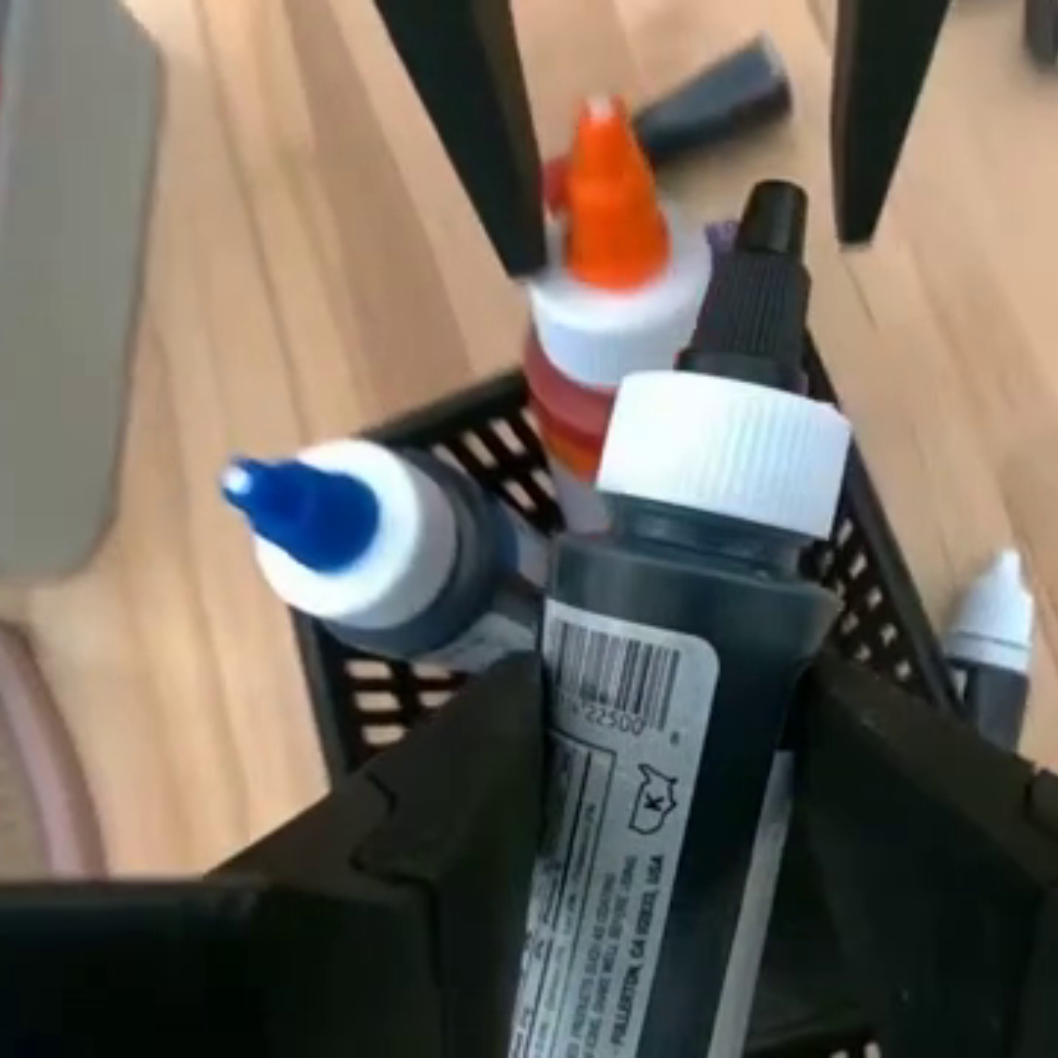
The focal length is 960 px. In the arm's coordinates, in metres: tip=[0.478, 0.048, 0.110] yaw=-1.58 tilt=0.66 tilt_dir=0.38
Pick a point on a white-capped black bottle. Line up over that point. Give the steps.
White-capped black bottle: at (674, 648)
Going straight down, the gripper lands at: (674, 704)
Offset right in the picture ≈ 0.003 m
Offset up in the picture ≈ 0.004 m
Picture right, in the arm's axes = (cos(yaw), sin(yaw)) = (cos(-1.58), sin(-1.58)) = (-0.009, -1.000)
Picture up, in the arm's axes = (-sin(yaw), cos(yaw)) = (1.000, -0.009)
Move = offset right * picture right + offset up * picture up = 0.003 * (-0.009, -1.000) + 0.004 * (1.000, -0.009) = (0.004, -0.003) m
Target = tip + move = (0.478, 0.048) + (0.004, -0.003) = (0.482, 0.045) m
Length of the move = sqrt(0.004^2 + (-0.003)^2) = 0.005 m
Lined up before the move (within 0.02 m)? 0.005 < 0.02, so yes
